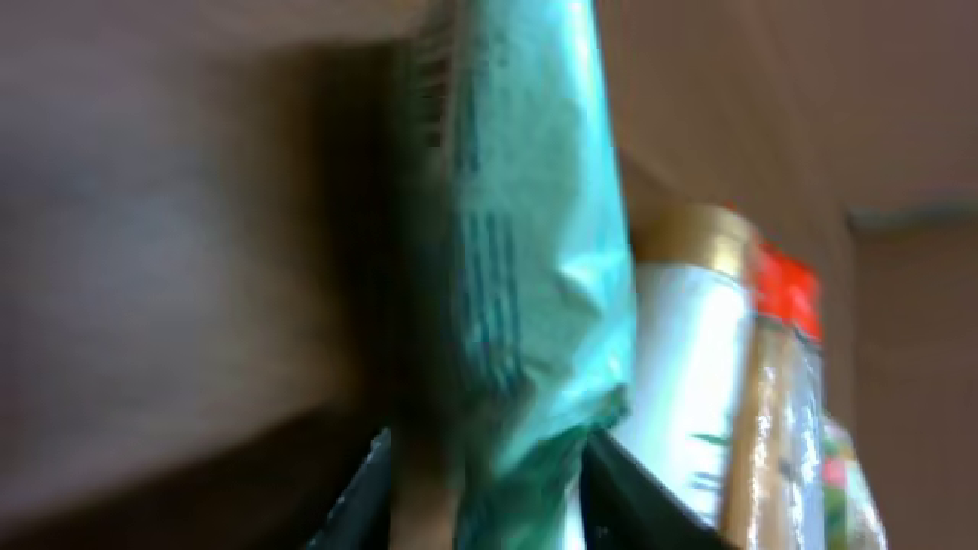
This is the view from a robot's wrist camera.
Query: Do you know how far the fingertips are from the teal packet located at (514,213)? Reply in plain English.
Result: Distance is 4.7 centimetres.
